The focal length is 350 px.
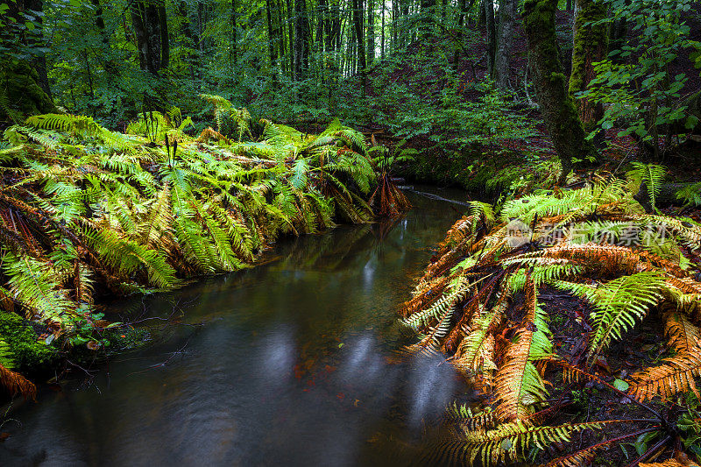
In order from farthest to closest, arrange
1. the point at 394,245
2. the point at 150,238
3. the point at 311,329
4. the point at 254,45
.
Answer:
the point at 254,45 > the point at 394,245 > the point at 150,238 > the point at 311,329

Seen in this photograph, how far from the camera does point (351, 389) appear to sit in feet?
6.61

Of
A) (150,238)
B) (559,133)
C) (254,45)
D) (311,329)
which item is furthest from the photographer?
(254,45)

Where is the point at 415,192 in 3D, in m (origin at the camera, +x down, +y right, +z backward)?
(-1.01, 1.61, -8.54)

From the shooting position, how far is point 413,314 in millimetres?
2672

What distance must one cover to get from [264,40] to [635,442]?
11.3 metres

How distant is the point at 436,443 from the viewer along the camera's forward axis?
160 cm

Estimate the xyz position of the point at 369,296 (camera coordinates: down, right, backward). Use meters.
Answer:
(0.61, 0.18, -3.33)

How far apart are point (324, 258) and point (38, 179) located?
2.91 metres

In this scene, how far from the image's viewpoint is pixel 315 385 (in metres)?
2.06

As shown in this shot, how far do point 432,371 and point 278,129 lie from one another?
530 centimetres

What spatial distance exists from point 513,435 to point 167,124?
615 cm

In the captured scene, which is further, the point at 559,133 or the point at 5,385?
the point at 559,133

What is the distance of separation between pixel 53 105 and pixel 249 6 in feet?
46.1

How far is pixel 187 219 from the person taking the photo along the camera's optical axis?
3562 millimetres

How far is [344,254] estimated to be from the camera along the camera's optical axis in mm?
4711

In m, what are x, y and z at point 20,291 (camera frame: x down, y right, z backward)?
(0.37, -2.10, -2.21)

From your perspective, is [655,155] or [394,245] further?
[394,245]

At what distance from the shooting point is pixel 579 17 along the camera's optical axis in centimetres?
507

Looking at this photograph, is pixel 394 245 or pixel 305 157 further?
pixel 305 157

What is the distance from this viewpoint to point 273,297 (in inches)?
129

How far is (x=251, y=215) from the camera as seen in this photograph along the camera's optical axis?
466 cm

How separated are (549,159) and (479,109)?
208 centimetres
